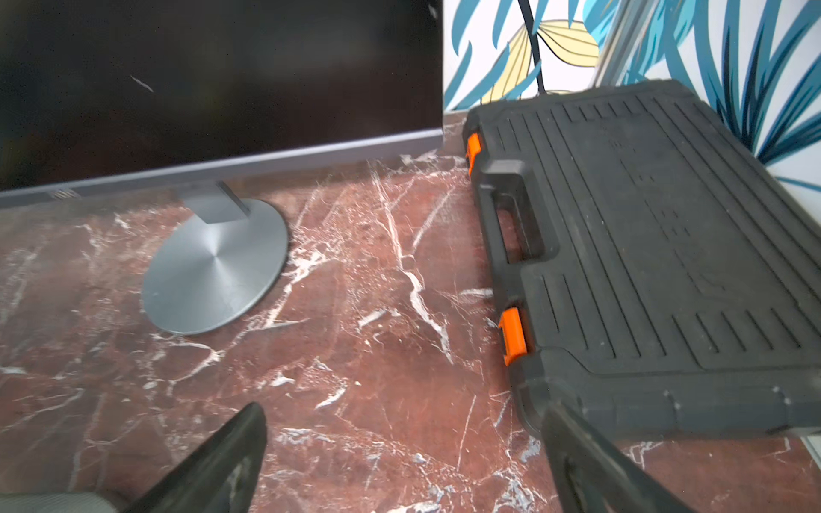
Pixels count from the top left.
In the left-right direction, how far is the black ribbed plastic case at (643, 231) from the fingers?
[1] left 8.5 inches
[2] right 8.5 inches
2
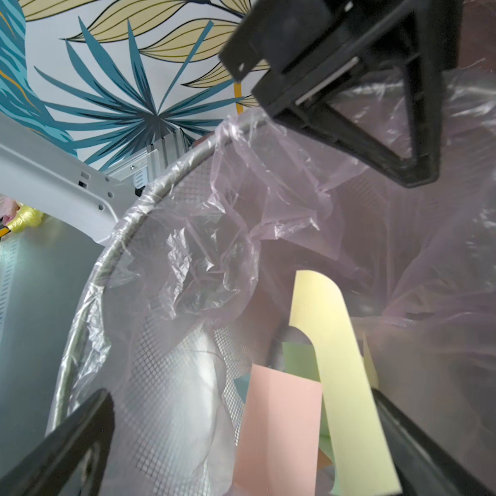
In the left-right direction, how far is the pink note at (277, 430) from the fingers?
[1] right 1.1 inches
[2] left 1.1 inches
1
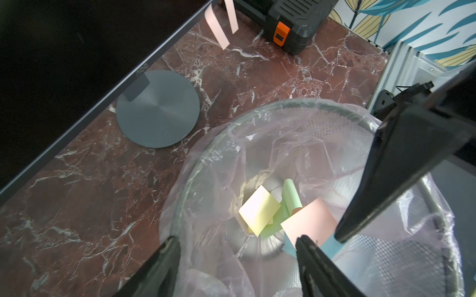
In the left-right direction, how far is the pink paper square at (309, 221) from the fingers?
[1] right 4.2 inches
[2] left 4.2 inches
1
